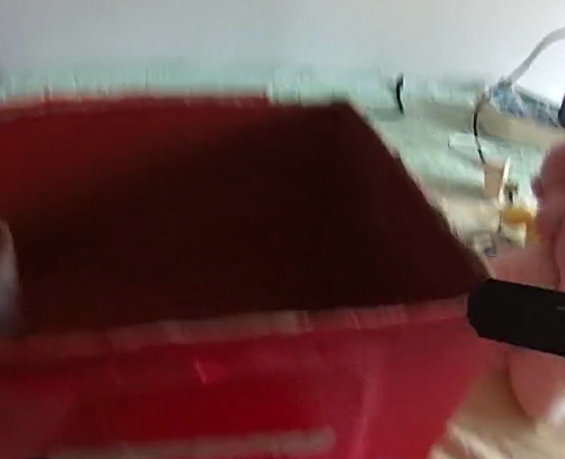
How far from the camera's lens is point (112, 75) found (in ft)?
2.27

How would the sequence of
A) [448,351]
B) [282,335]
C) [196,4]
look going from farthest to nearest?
[196,4], [448,351], [282,335]

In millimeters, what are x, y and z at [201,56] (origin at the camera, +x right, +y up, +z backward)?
(-94, 211, -731)

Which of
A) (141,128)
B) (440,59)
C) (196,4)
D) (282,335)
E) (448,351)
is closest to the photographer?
(282,335)

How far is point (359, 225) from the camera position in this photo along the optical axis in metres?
0.38

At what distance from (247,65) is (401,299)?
1.635 ft

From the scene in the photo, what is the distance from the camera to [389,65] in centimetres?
78.7

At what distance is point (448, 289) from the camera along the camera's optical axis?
27.9 centimetres

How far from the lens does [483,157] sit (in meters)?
0.65

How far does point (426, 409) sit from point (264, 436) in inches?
3.00

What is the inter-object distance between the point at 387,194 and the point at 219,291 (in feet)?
0.45

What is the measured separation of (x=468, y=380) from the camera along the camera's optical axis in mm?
262

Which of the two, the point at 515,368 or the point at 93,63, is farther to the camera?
the point at 93,63

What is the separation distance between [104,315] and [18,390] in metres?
0.19

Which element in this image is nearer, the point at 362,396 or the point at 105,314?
the point at 362,396

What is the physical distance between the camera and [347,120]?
38.0 cm

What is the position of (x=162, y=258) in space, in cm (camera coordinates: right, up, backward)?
(-8.0, -1.8, -41.0)

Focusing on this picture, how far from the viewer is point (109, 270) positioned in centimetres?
40.2

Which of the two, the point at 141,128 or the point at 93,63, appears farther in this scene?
the point at 93,63

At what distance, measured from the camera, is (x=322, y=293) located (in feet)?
1.38

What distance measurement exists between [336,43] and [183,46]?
187 millimetres

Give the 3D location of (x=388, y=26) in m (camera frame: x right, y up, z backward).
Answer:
(0.135, 0.258, -0.754)

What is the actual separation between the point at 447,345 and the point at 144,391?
0.12 m
